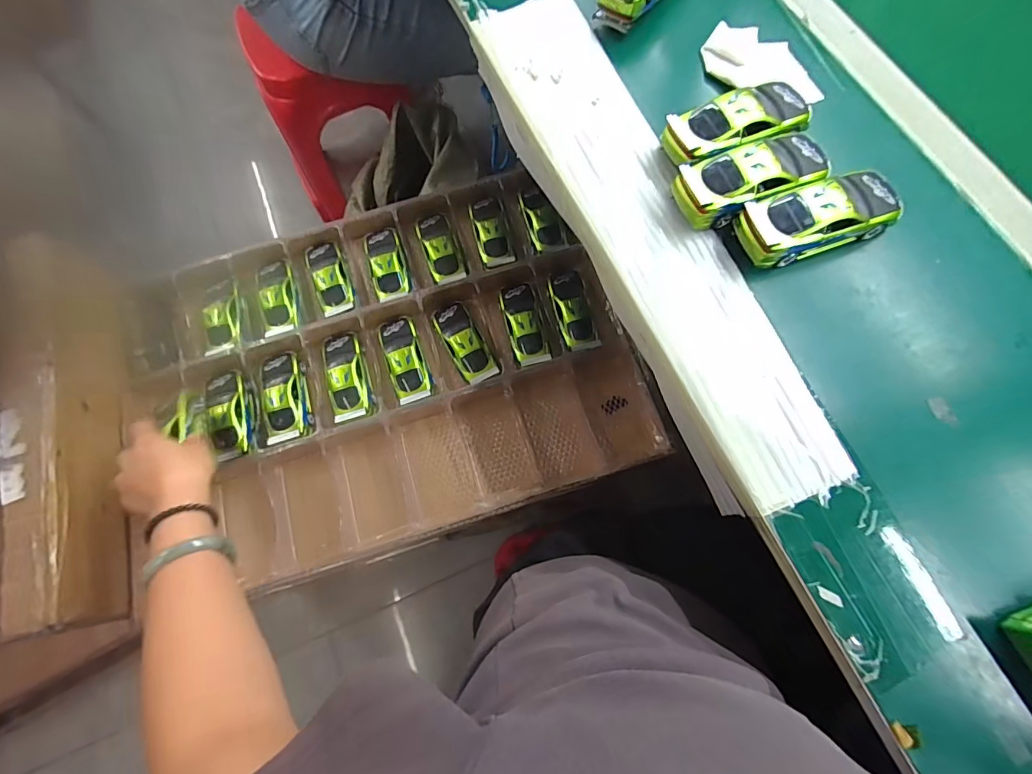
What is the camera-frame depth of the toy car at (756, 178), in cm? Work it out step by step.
Opposite edges: (677, 208), (816, 143)
True span across the line of sight ≈ 12.9 cm
Span in the image = √((816 − 677)² + (208 − 143)²) = 153 px
Focal length ≈ 450 px
Distance from the camera = focal length × true span / span in the image = 450 × 12.9 / 153 = 37.9 cm
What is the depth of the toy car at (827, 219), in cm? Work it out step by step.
Opposite edges: (739, 243), (897, 194)
True span across the line of sight ≈ 13.5 cm
Span in the image = √((897 − 739)² + (243 − 194)²) = 165 px
Distance from the camera = focal length × true span / span in the image = 450 × 13.5 / 165 = 36.8 cm
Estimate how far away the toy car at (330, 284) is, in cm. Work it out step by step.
Opposite edges: (318, 244), (341, 313)
True span across the line of sight ≈ 10.4 cm
Span in the image = √((341 − 318)² + (313 − 244)²) = 73 px
Distance from the camera = focal length × true span / span in the image = 450 × 10.4 / 73 = 64.1 cm
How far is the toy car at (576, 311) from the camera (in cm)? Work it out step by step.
Opposite edges: (563, 273), (584, 349)
True span across the line of sight ≈ 10.7 cm
Span in the image = √((584 − 563)² + (349 − 273)²) = 79 px
Distance from the camera = focal length × true span / span in the image = 450 × 10.7 / 79 = 60.9 cm
